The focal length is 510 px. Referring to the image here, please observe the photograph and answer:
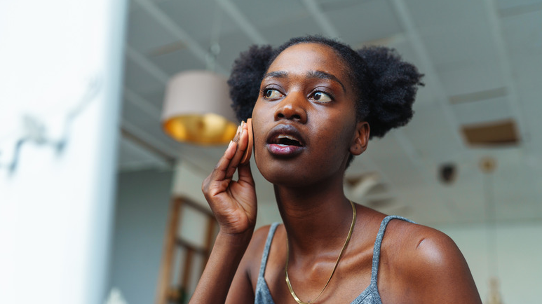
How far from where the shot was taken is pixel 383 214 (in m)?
0.93

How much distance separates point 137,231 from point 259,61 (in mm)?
5875

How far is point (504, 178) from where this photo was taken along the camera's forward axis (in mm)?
6057

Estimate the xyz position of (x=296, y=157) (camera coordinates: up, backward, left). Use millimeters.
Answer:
(-9, -817, -40)

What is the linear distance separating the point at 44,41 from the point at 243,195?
40 centimetres

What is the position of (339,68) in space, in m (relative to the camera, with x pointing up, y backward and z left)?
(0.15, -0.92, -0.12)

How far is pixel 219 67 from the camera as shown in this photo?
427cm

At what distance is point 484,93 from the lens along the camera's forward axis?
429 cm

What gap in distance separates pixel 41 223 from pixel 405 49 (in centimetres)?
352

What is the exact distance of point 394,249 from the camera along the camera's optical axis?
851 mm

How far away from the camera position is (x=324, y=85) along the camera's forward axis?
0.88 metres

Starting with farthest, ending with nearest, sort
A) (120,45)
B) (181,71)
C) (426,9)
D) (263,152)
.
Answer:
(181,71), (426,9), (263,152), (120,45)

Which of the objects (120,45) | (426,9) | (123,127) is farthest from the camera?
(123,127)

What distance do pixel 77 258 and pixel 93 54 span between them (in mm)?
252

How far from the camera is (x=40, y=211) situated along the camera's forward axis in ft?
1.97

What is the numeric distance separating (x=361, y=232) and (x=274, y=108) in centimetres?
27

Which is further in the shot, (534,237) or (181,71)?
(534,237)

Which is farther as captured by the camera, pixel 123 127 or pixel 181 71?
pixel 123 127

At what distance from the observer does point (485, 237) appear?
770 centimetres

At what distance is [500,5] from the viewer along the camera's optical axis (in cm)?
324

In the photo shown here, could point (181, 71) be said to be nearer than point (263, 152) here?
No

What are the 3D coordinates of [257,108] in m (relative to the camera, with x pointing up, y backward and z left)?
(0.08, -0.92, 0.02)

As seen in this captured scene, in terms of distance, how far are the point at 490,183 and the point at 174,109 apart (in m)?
4.34
